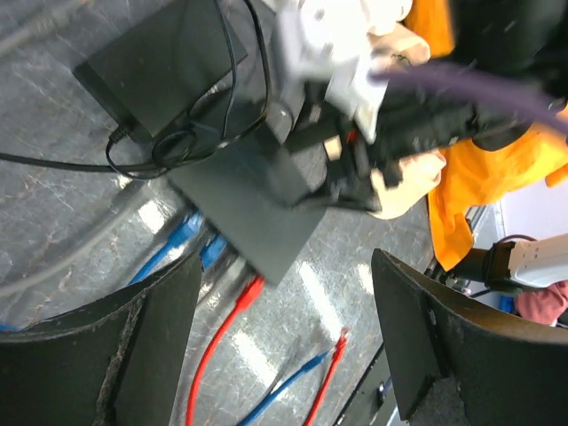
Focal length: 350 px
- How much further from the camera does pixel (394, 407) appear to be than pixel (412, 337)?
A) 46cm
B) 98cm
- A
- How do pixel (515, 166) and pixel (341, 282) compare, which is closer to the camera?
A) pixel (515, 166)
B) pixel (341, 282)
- B
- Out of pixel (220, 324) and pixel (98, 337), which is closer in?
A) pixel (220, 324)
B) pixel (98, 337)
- B
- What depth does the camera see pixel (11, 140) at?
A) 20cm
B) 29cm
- A
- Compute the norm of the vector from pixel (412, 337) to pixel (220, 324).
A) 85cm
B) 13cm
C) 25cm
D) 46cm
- C
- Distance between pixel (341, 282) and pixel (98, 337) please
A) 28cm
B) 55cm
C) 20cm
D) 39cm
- D
